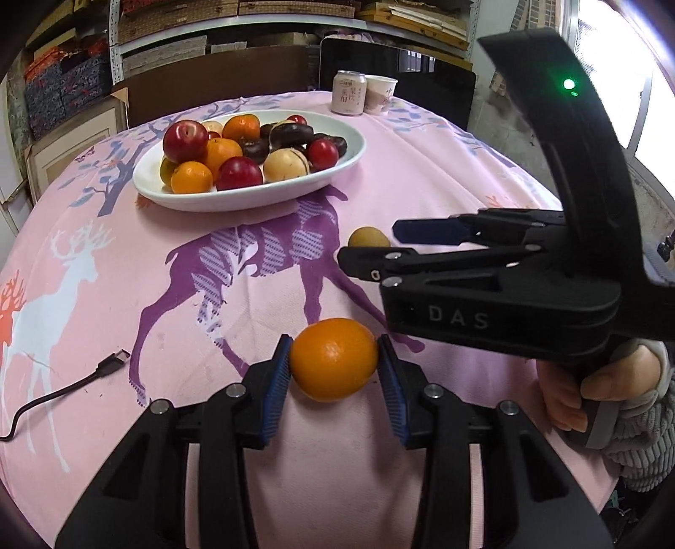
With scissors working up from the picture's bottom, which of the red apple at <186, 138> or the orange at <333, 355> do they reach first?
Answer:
The orange
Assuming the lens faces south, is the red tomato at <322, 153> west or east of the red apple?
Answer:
West
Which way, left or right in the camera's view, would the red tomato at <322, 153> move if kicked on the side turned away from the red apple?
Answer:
Left
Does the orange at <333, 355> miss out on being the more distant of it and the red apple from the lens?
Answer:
Yes
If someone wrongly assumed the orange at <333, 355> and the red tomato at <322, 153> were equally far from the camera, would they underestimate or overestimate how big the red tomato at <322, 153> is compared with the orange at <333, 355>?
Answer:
Underestimate
